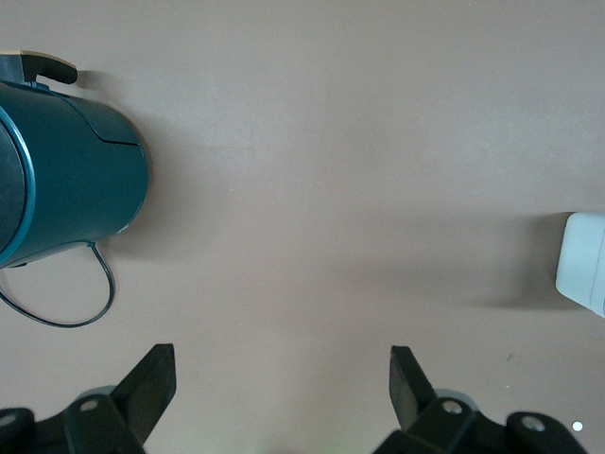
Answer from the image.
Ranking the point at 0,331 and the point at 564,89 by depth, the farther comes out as the point at 0,331.
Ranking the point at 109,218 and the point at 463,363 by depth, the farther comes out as the point at 463,363.
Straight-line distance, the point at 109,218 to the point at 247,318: eleven inches.
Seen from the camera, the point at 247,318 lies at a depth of twenty-five inches.
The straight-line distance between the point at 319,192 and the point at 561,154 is sixteen inches.
